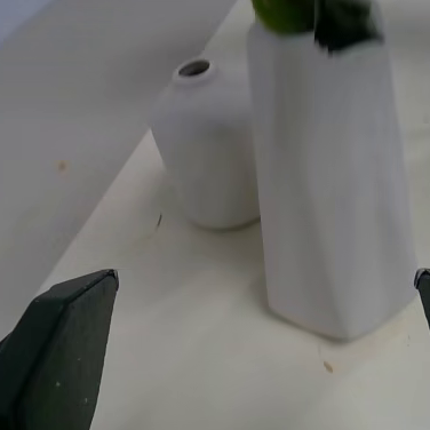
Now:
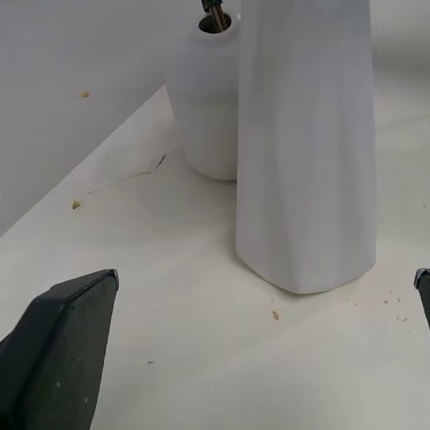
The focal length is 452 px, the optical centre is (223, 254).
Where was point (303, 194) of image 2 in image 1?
[339, 235]
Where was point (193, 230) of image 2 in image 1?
[213, 287]
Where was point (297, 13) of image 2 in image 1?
[311, 52]
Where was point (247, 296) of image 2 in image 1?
[290, 350]
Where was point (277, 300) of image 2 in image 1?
[324, 349]
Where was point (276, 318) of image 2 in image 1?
[329, 370]
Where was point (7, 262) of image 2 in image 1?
hidden
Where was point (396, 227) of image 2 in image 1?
[422, 245]
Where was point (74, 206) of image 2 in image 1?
hidden
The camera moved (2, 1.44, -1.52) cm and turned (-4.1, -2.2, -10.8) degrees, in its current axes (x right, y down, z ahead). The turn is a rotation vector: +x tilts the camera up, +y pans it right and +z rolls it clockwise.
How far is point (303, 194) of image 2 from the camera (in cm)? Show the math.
Same point in image 1: (339, 235)
Lens distortion: small
With the camera's turn undone = (339, 235) rotated by (4.1, 2.2, 10.8) degrees = (363, 226)
Shift in x = 363 − 303 = 60 px
Pixels from centre = 363 − 223 = 140 px
Depth = (focal length × move right − pixels from centre × move ahead) / shift = (452 × 2 − 140 × (-1.52)) / 60 = (904 − (-212.8)) / 60 = 1116.8 / 60 = 18.6 cm
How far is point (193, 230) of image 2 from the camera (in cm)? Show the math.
Same point in image 1: (213, 287)
Lens distortion: small
With the camera's turn undone = (213, 287) rotated by (4.1, 2.2, 10.8) degrees = (227, 254)
Shift in x = 227 − 193 = 34 px
Pixels from centre = 227 − 223 = 4 px
Depth = (focal length × move right − pixels from centre × move ahead) / shift = (452 × 2 − 4 × (-1.52)) / 34 = (904 − (-6.08)) / 34 = 910.08 / 34 = 26.8 cm
